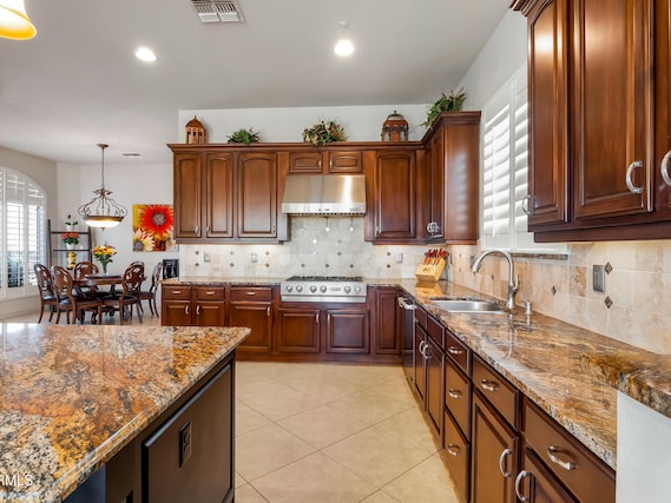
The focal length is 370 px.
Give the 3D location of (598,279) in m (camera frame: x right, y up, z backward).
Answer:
(1.23, -0.13, -1.77)

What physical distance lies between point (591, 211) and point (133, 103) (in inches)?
194

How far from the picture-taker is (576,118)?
1344 millimetres

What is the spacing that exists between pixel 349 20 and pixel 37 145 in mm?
6349

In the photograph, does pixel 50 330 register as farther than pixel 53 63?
No

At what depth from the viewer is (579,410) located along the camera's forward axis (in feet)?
3.14

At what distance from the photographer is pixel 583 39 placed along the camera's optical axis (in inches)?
51.7

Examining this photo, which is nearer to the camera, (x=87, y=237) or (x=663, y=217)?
(x=663, y=217)

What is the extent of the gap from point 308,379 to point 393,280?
1.49 metres

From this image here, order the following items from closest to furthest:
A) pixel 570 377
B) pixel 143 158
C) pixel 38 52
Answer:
pixel 570 377 < pixel 38 52 < pixel 143 158

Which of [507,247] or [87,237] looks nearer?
[507,247]

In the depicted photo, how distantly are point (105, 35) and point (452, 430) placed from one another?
3.86 meters

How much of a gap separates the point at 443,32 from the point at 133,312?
7123mm

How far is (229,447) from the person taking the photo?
5.56ft

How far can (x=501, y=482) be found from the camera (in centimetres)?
137

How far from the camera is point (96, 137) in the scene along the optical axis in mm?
5908

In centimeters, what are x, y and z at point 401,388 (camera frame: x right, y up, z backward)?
(61, -128, -350)

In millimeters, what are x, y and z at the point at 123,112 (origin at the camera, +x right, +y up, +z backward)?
(-2775, 1816, -4813)

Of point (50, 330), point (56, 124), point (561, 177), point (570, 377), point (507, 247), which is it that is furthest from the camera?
point (56, 124)

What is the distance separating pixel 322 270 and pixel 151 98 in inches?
114

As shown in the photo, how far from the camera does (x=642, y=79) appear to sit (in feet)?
3.32

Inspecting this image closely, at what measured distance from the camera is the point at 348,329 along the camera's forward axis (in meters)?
4.13

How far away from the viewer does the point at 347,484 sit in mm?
2103
